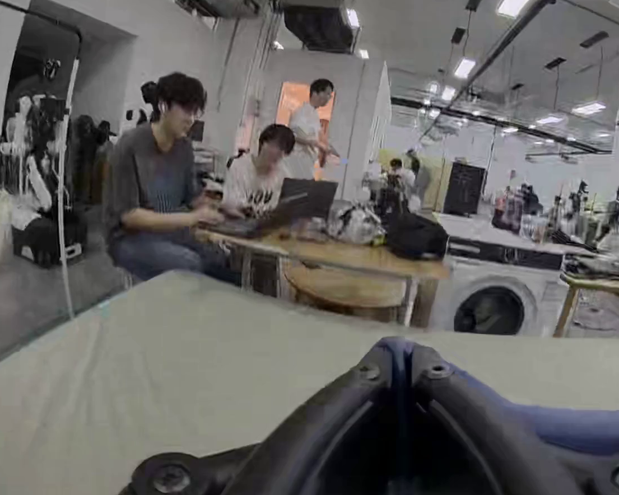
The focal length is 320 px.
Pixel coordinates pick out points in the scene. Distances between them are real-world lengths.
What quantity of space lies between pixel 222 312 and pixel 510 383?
2.877 feet

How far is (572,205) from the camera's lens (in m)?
4.862

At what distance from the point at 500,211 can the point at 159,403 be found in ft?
5.755

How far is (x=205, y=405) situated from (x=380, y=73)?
6351 mm

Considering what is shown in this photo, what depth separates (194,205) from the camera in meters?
1.481

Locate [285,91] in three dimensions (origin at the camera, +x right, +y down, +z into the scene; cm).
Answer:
(-60.4, -304.7, 589.4)

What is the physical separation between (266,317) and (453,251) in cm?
79.2

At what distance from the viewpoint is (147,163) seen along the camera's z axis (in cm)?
126.4

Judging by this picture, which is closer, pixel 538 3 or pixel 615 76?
pixel 538 3

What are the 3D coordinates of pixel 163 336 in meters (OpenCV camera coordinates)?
(-0.396, 0.239, 0.798)

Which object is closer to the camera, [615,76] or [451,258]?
[451,258]

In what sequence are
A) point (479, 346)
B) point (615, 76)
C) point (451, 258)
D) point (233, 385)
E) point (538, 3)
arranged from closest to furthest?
1. point (233, 385)
2. point (479, 346)
3. point (451, 258)
4. point (538, 3)
5. point (615, 76)

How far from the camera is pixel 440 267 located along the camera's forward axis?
1163 millimetres

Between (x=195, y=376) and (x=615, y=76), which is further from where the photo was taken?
(x=615, y=76)

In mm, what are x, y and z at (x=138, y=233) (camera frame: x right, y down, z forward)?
(-764, -40, 1320)

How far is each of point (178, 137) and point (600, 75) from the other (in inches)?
324.95

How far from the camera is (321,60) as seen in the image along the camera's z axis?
5.570 meters

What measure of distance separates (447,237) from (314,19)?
188.87 inches

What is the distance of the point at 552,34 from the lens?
4.708 m

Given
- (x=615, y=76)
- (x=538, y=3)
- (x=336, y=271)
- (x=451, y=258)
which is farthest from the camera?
(x=615, y=76)

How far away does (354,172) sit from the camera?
19.660ft

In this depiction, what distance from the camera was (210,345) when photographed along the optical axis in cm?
81.2

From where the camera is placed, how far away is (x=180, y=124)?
1273 millimetres
